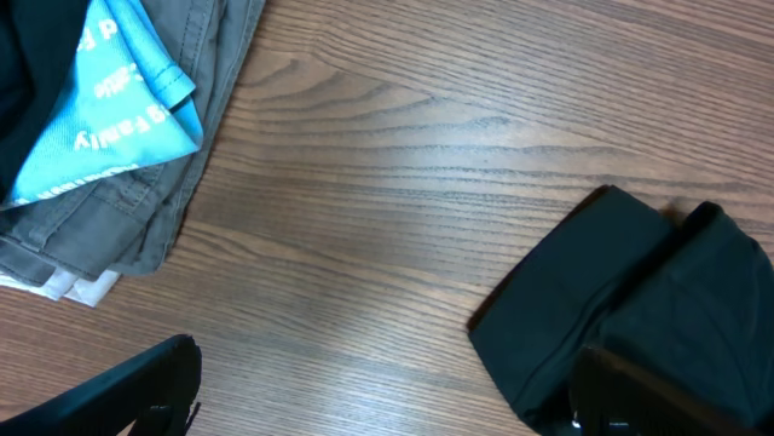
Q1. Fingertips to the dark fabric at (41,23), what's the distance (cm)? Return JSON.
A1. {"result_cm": 20.0}

